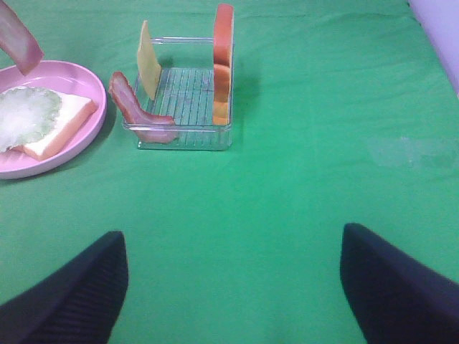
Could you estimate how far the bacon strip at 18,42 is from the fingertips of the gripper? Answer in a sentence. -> The bacon strip at 18,42 lies roughly 17.3 in from the fingertips.
